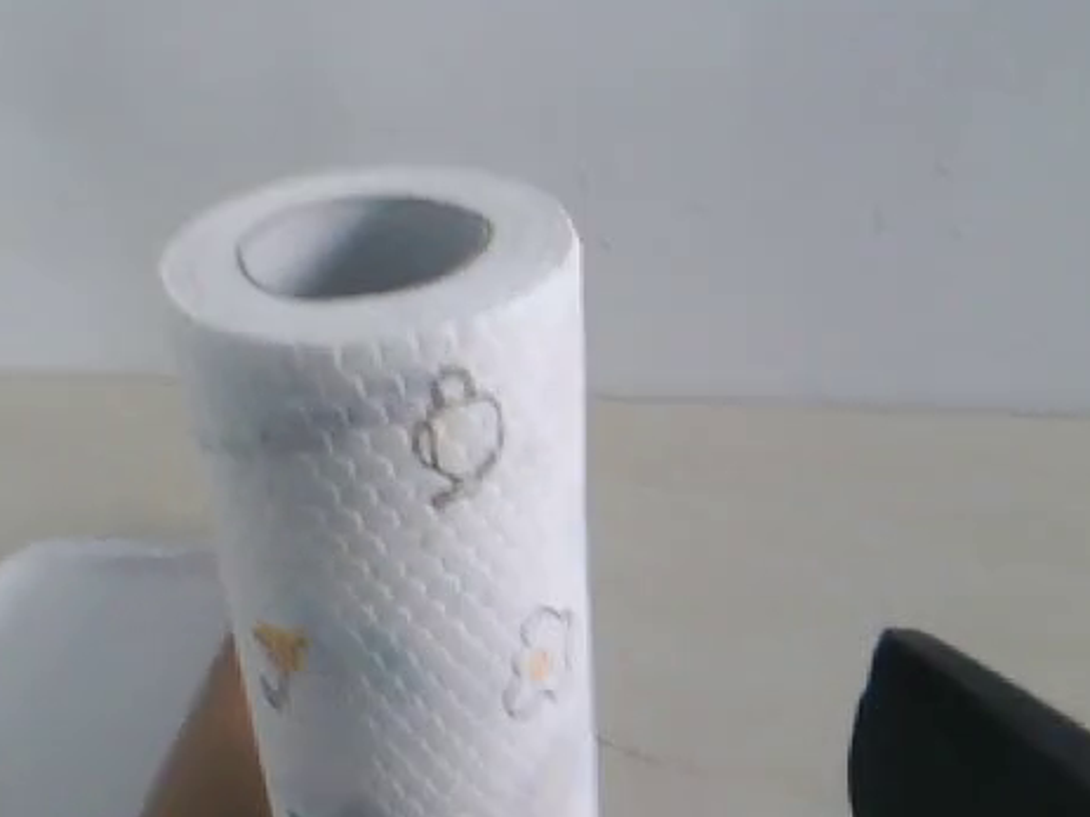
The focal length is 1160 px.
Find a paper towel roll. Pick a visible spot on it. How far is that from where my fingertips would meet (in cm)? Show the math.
Where the fingertips would meet: at (398, 703), depth ≈ 12.0 cm
Paper towel roll: at (377, 321), depth ≈ 20.1 cm
Forward = object depth − fingertip depth = 20.1 − 12.0 = 8.1 cm
Right of the fingertips ≈ -0.4 cm
Down from the fingertips ≈ -4.5 cm
Total distance = √(forward² + right² + down²) = √(8.1² + (-0.4)² + (-4.5)²) = 9.3 cm
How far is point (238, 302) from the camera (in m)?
0.215
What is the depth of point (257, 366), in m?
0.203
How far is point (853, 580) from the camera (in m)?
0.497
